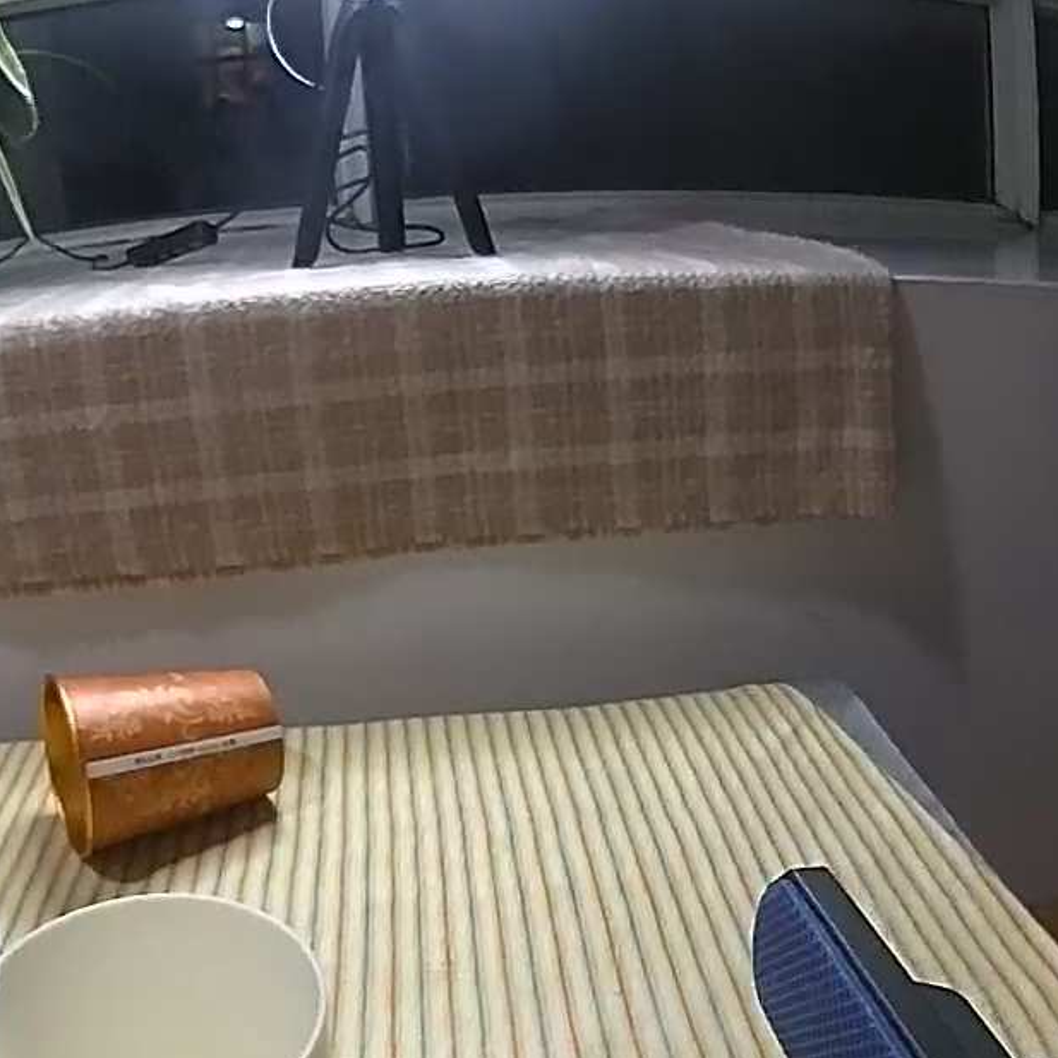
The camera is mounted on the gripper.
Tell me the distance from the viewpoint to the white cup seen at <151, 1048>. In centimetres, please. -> 22.6 cm
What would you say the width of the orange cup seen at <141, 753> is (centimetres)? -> 5.7 cm
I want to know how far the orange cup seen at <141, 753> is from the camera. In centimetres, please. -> 37.2 cm
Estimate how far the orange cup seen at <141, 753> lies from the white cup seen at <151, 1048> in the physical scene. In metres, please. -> 0.157 m
